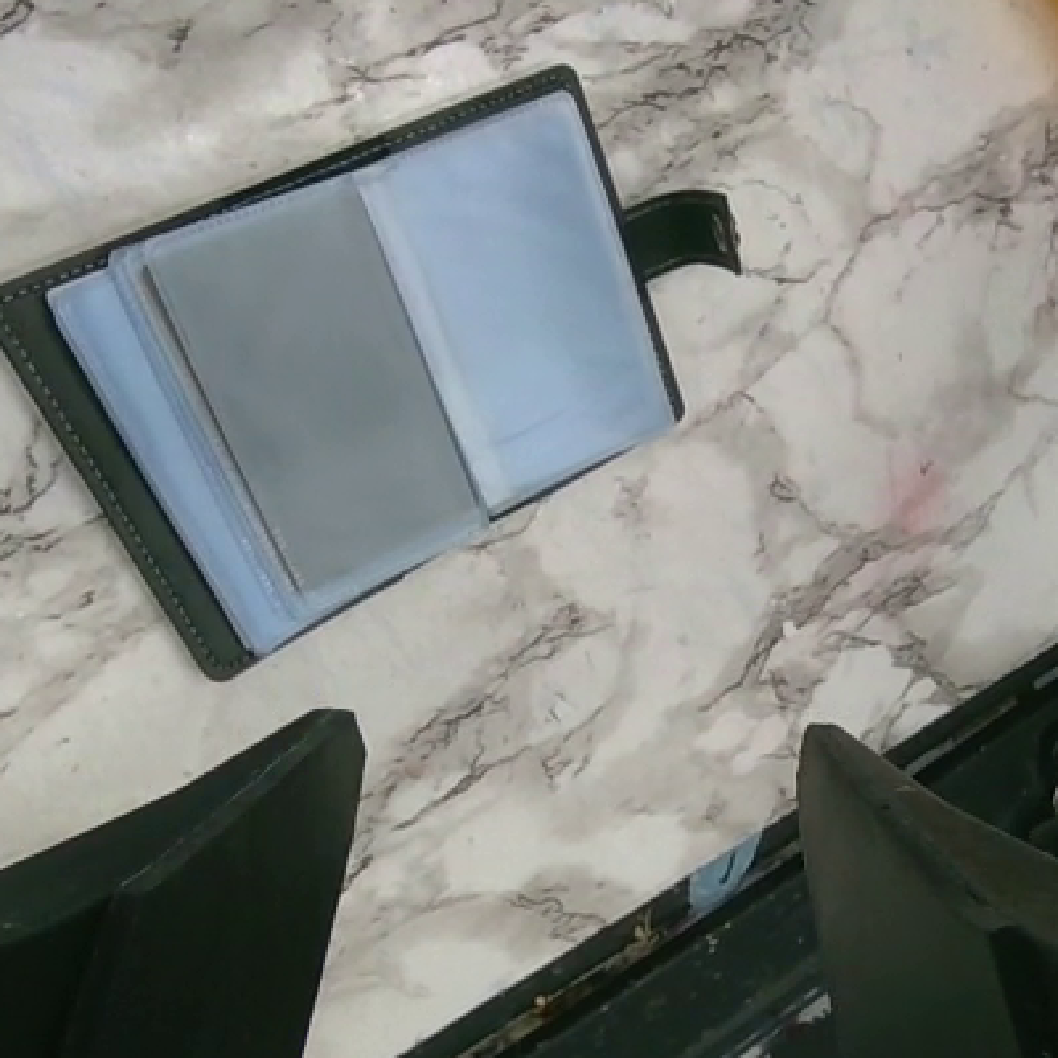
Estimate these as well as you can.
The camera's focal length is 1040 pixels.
**Is the strip of image to the left of the card holder at pixel (350, 361) narrower than the strip to its right?**
Yes.

**Where should a robot be, left or right of the card holder at pixel (350, 361), to push it away from the side edge of the picture it's nearest?**
Left.

